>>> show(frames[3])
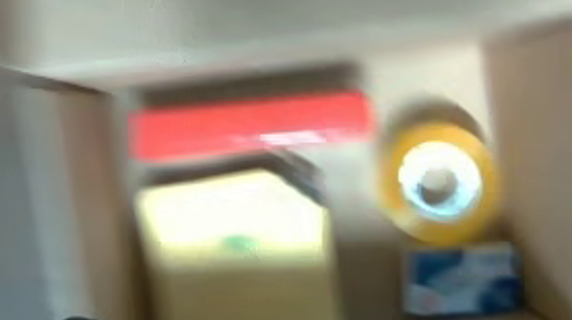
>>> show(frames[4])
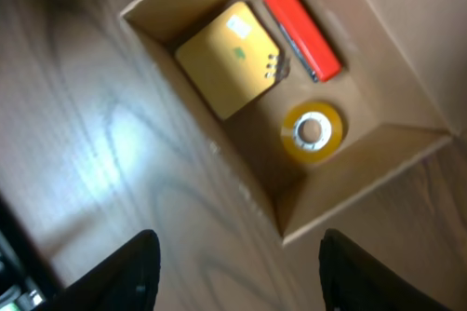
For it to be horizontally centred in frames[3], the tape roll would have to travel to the left.
